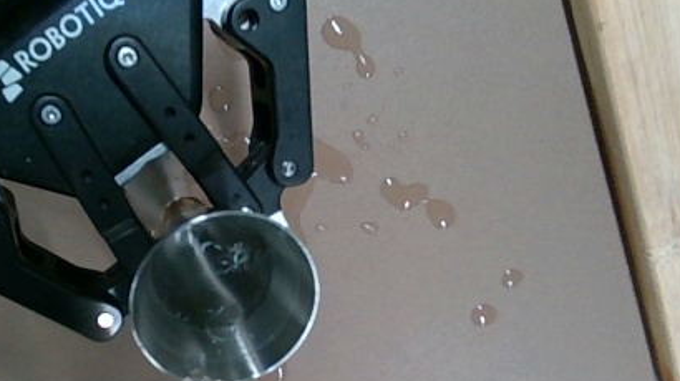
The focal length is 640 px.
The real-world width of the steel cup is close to 4.4 centimeters.
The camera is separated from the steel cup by 15.7 centimeters.
